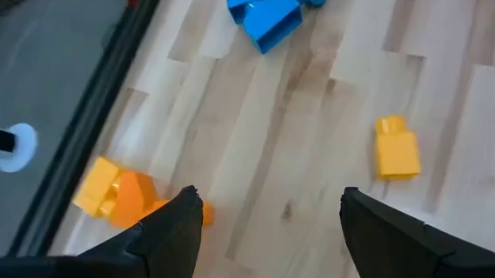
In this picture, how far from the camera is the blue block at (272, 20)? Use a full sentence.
The blue block at (272, 20) sits 12.4 inches from the camera.
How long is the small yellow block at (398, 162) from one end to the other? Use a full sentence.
The longest measurement of the small yellow block at (398, 162) is around 2.2 inches.
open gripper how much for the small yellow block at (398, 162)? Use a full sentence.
Width-wise, the small yellow block at (398, 162) comes in at 1.3 inches.
